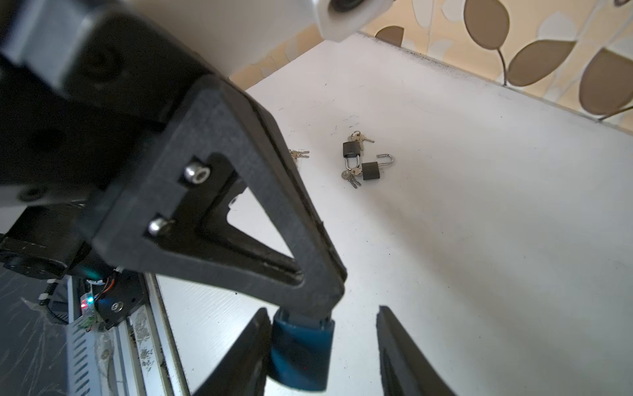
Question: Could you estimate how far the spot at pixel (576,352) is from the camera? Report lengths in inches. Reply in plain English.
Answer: The camera sees the spot at pixel (576,352) at a depth of 9.2 in.

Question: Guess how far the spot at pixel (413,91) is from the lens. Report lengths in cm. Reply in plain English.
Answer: From the viewpoint of this photo, the spot at pixel (413,91) is 49.0 cm away.

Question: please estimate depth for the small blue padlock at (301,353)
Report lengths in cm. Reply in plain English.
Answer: Measured from the camera, the small blue padlock at (301,353) is 8.5 cm away.

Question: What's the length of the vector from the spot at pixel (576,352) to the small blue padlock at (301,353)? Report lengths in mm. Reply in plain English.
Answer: The distance from the spot at pixel (576,352) to the small blue padlock at (301,353) is 329 mm.

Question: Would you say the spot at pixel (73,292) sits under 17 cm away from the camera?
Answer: no

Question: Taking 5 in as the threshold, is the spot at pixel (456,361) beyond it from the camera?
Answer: yes

